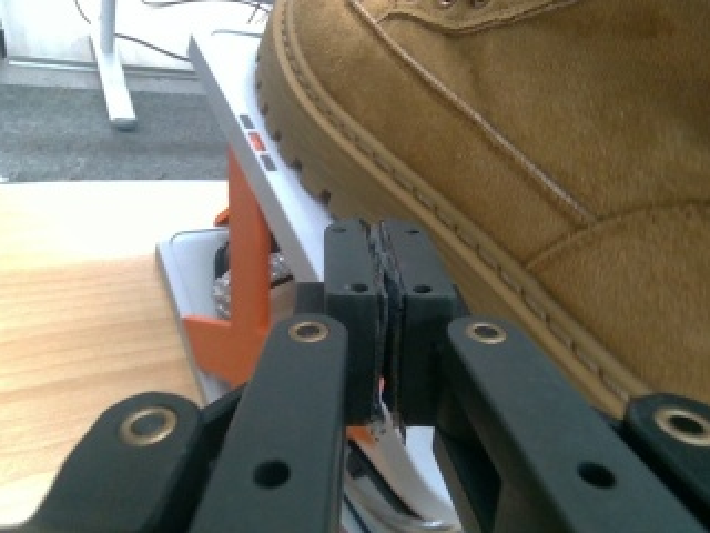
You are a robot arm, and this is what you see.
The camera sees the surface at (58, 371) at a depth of 11 inches.
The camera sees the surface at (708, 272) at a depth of 4 inches.
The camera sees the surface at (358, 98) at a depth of 7 inches.
